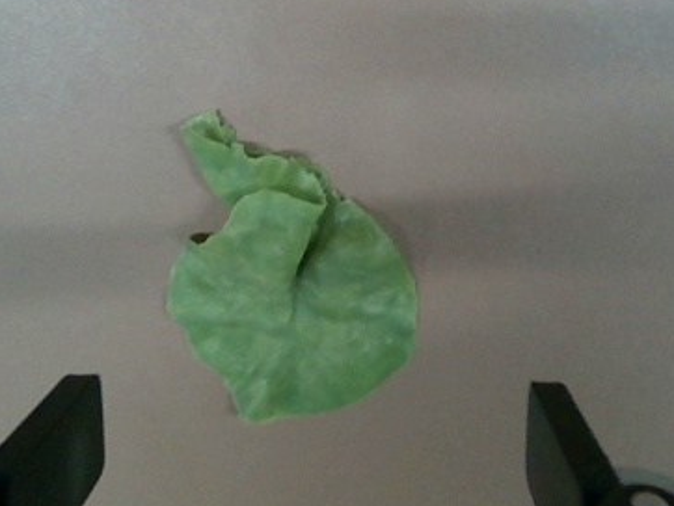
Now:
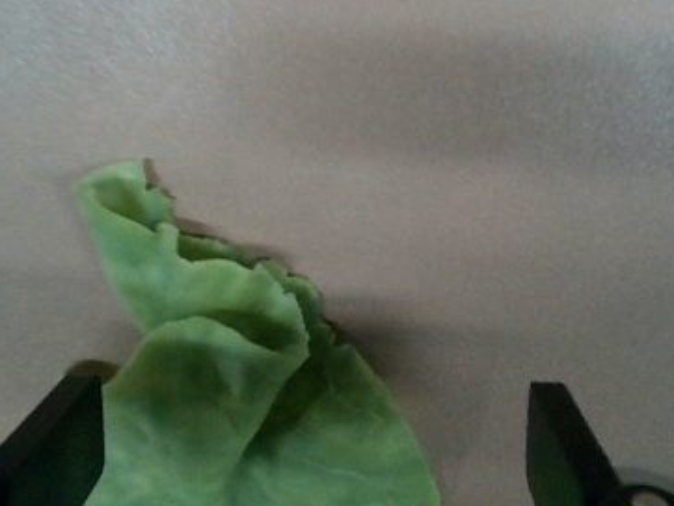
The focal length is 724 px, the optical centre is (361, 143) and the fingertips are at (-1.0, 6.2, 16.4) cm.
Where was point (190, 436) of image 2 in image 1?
[267, 259]
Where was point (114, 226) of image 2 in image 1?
[205, 147]
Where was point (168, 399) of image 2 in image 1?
[251, 239]
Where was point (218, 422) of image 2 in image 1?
[281, 250]
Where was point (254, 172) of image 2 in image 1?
[281, 107]
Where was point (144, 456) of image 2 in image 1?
[240, 280]
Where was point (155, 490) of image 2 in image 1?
[250, 298]
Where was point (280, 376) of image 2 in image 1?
[312, 220]
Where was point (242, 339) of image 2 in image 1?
[289, 198]
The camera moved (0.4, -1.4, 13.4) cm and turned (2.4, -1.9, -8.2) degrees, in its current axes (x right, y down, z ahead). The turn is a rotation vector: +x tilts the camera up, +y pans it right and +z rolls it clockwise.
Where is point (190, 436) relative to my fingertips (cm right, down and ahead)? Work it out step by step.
In image 1: (267, 259)
Lens distortion: small
Corrected for the turn = (267, 259) rotated by (-2.4, 1.9, 8.2) degrees = (273, 277)
Parallax in y = 277 - 436 = -159 px
Pixels from centre = 277 - 143 = 134 px
Depth = (focal length · move down - pixels from centre · move ahead) / parallax = (724 · (-1.4) - 134 · 13.4) / (-159) = (-1013.6 - 1795.6) / (-159) = -2809.2 / (-159) = 17.7 cm
Right of the camera = (x - centre x) · depth / focal length = (190 - 361) · 17.7 / 724 = -4.2 cm
Down from the camera = (y - centre y) · depth / focal length = (436 - 143) · 17.7 / 724 = 7.2 cm
From the fingertips = (right, down, depth) - fingertips = (-4.2, 7.2, 17.7) - (-1.0, 6.2, 16.4) = (-3.2, 1.0, 1.3) cm
Would the fingertips close on that exact spot? maybe
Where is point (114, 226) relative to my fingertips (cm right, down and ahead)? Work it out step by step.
In image 1: (205, 147)
Lens distortion: small
Corrected for the turn = (205, 147) rotated by (-2.4, 1.9, 8.2) degrees = (229, 157)
Parallax in x = 229 - 114 = 115 px
Pixels from centre = 229 - 361 = -132 px
Depth = (focal length · move right - pixels from centre · move ahead) / parallax = (724 · 0.4 - (-132) · 13.4) / 115 = (289.6 - (-1768.8)) / 115 = 2058.4 / 115 = 17.9 cm
Right of the camera = (x - centre x) · depth / focal length = (114 - 361) · 17.9 / 724 = -6.1 cm
Down from the camera = (y - centre y) · depth / focal length = (226 - 143) · 17.9 / 724 = 2.1 cm
From the fingertips = (right, down, depth) - fingertips = (-6.1, 2.1, 17.9) - (-1.0, 6.2, 16.4) = (-5.1, -4.1, 1.5) cm
Would the fingertips close on that exact spot? no
